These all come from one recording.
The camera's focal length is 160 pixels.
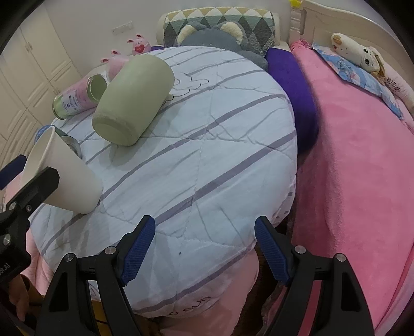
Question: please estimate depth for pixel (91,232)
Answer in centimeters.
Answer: ~13.1 centimetres

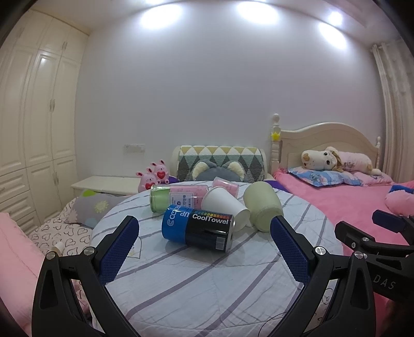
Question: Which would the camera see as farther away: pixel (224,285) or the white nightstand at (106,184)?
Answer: the white nightstand at (106,184)

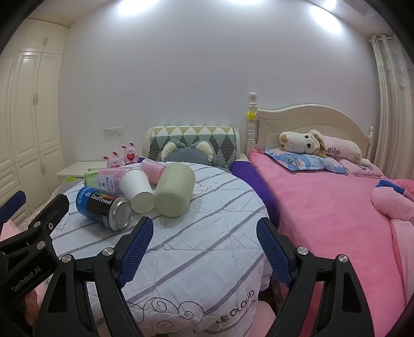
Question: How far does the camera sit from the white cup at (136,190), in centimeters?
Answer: ~28.6 centimetres

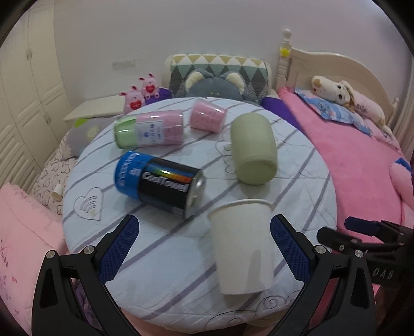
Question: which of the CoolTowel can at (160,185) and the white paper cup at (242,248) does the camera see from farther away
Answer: the CoolTowel can

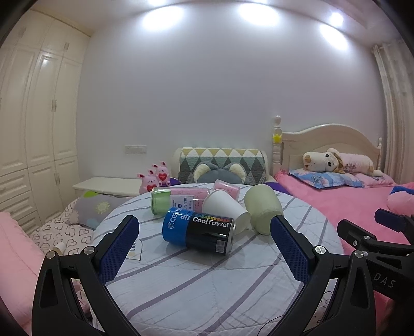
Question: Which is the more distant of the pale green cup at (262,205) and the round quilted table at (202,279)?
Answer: the pale green cup

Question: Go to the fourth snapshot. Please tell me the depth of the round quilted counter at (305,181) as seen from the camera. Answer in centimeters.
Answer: ~24.1 centimetres

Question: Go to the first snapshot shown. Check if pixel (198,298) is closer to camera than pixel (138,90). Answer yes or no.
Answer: yes

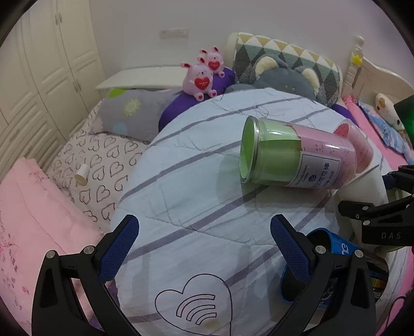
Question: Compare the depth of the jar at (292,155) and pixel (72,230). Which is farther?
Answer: pixel (72,230)

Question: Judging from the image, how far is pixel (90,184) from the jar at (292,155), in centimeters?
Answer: ~84.4 centimetres

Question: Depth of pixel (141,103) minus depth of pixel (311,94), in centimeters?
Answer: ~19.0 centimetres

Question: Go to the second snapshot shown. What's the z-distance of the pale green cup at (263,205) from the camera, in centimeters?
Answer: ~28.0 centimetres

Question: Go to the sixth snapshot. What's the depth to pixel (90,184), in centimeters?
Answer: ~66.1 centimetres

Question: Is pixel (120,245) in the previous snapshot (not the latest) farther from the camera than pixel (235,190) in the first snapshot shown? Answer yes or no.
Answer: no

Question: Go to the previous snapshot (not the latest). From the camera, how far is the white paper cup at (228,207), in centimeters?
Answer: ~29.6 centimetres

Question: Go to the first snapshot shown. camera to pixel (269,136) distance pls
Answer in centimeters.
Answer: ~15.5 centimetres

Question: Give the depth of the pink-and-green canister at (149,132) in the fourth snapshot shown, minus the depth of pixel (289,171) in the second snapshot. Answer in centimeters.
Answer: -95.9 centimetres

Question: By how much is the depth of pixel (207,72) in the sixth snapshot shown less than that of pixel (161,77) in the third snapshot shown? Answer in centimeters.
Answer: 63.1 centimetres

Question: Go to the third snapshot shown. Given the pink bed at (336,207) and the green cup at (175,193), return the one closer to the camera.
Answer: the green cup

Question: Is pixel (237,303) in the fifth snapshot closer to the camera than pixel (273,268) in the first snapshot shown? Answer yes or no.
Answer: no

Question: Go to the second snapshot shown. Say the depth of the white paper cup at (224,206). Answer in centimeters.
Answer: ~29.8 centimetres

